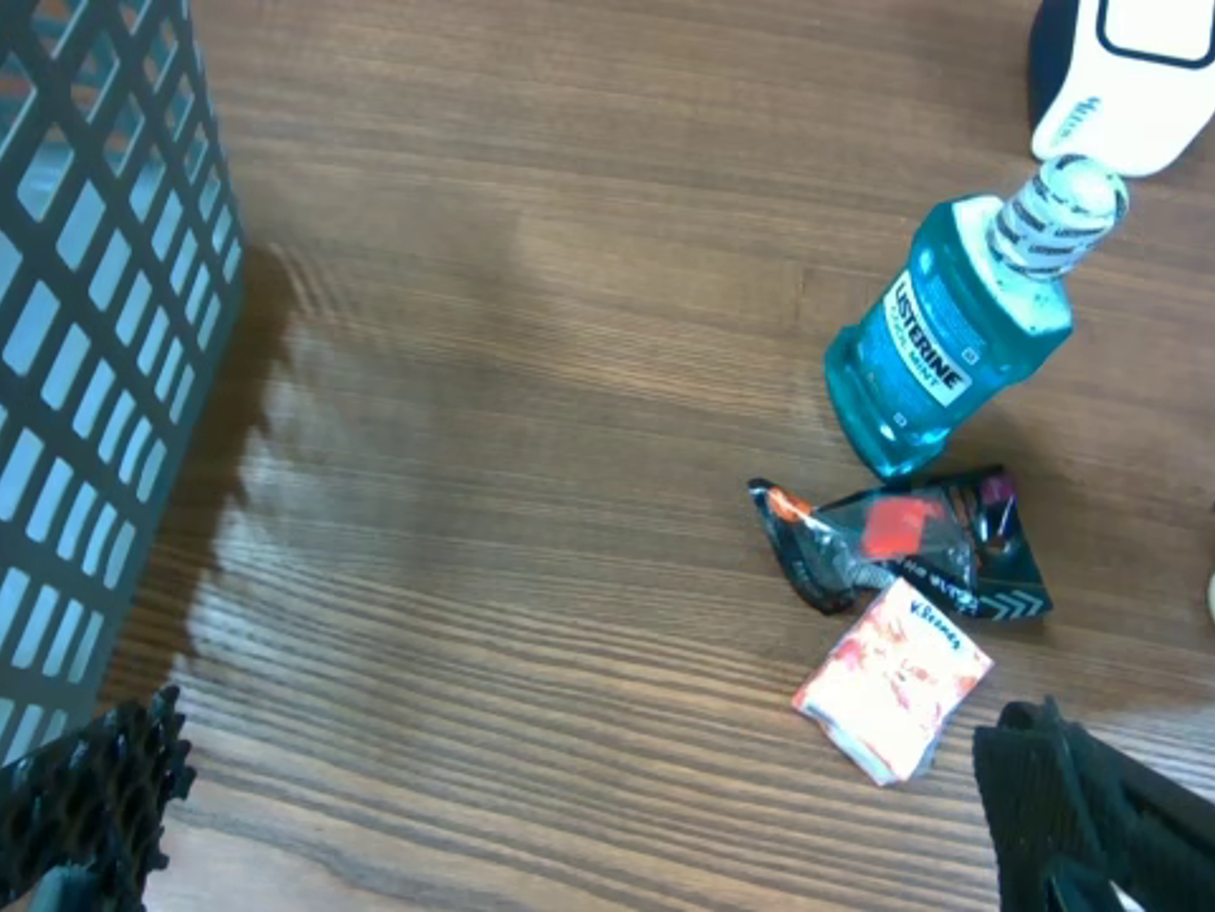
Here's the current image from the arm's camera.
Q1. Is the 0.1 m finger gap wide enough to fit the mouthwash bottle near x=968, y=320?
A1. yes

Q2. To reach the packet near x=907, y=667 in this image, which way should the mouthwash bottle go vertically?
A2. down

Q3. is the packet too wide for a gripper opening of 0.05 m?
A3. yes

Q4. Would the packet have to shift to the right or to the left to be centred horizontally in the shot?
A4. left

Q5. Say right or left: which way should the mouthwash bottle move to be centred horizontally in this photo?
A5. left

